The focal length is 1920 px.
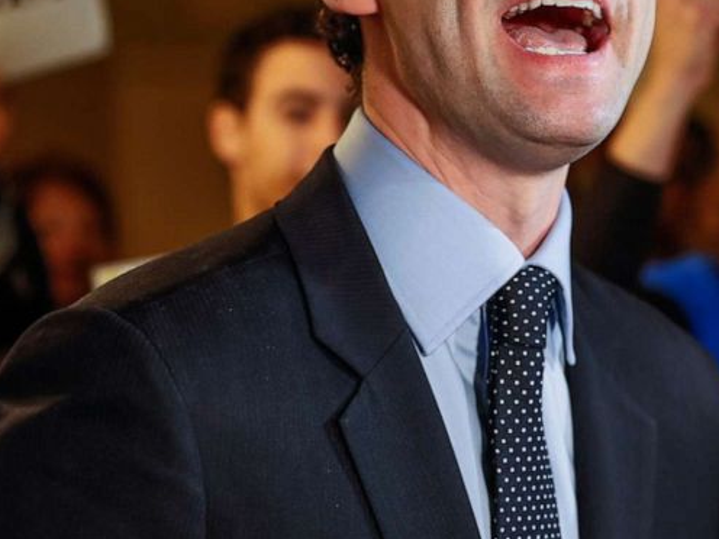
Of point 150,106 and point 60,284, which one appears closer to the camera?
point 60,284

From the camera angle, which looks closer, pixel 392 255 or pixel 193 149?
pixel 392 255

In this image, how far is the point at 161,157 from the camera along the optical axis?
26.3 feet

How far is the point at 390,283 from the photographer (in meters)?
1.47

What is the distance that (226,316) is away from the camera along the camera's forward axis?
138 centimetres

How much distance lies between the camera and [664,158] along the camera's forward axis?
2.49 m

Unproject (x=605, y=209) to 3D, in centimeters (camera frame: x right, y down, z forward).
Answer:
(31, -8, 245)

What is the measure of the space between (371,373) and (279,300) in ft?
0.29

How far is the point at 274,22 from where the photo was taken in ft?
9.55

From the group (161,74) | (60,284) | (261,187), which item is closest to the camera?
(261,187)

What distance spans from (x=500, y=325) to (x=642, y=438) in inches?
8.0

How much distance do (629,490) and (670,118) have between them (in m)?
1.05

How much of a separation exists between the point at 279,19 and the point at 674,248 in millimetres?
1140

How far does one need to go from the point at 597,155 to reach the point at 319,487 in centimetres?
178

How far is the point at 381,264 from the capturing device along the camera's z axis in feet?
4.83

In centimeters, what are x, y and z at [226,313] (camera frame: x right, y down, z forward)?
(-10, 3, 138)

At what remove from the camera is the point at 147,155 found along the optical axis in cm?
802

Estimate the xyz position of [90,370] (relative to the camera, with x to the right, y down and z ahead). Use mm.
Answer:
(-184, 69, 1316)

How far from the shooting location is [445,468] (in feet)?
4.58

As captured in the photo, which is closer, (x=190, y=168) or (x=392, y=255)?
(x=392, y=255)

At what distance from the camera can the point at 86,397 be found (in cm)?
131

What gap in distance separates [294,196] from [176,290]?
6.9 inches

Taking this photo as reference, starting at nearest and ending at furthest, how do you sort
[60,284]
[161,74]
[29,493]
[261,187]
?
[29,493] < [261,187] < [60,284] < [161,74]
